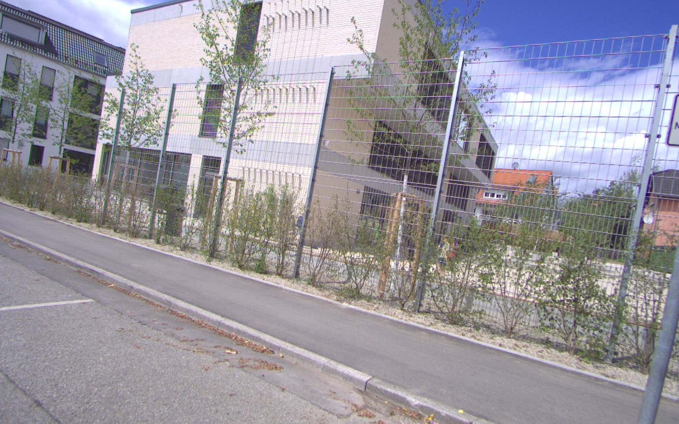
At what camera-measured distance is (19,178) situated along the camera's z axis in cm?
1460

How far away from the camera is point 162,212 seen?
8.90 m

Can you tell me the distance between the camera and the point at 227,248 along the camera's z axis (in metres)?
8.07

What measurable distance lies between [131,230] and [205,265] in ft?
12.0

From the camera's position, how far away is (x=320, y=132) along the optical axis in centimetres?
705

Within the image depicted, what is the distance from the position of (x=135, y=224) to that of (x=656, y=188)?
10852 millimetres

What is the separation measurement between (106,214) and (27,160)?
24.9 metres

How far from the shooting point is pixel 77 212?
11318mm

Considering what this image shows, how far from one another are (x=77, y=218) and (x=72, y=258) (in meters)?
5.34

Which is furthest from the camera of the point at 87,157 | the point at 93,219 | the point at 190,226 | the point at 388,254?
the point at 87,157

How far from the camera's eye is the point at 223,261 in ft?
26.4

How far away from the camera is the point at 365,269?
6314mm

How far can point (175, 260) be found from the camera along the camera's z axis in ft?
25.7

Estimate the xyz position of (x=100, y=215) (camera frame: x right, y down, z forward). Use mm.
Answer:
(-6997, 89, 10553)

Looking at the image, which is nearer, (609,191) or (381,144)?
(381,144)

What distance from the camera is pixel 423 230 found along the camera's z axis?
18.0 ft

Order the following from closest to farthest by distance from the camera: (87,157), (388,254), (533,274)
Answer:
1. (533,274)
2. (388,254)
3. (87,157)

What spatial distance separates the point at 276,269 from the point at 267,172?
8.76 meters

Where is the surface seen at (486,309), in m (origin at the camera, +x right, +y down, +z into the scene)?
(2.60, 1.67, 6.34)

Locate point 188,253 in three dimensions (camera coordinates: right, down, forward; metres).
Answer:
(-3.58, 0.95, 8.57)

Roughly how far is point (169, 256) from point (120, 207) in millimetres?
5299

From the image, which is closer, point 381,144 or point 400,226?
point 400,226
